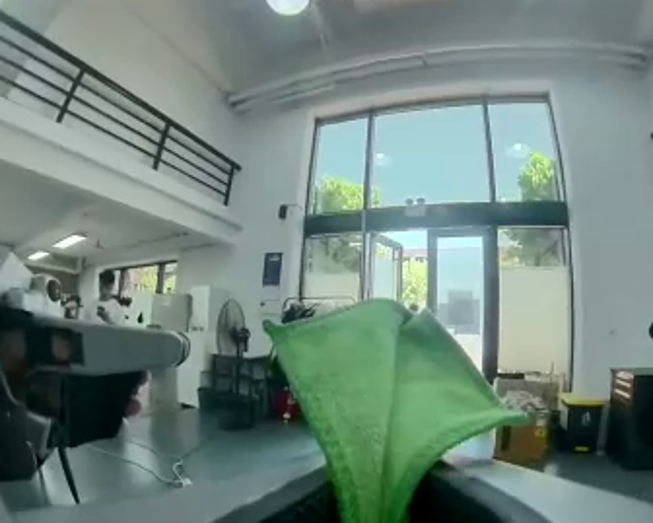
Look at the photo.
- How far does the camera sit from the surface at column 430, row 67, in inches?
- About 138 in.
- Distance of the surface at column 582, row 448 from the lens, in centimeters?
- About 164 cm.
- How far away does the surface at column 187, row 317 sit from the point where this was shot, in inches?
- About 158 in.
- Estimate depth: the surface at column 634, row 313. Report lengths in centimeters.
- About 192 cm.
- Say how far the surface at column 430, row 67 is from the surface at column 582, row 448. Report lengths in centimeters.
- About 477 cm.
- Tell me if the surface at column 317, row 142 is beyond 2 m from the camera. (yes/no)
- Yes.
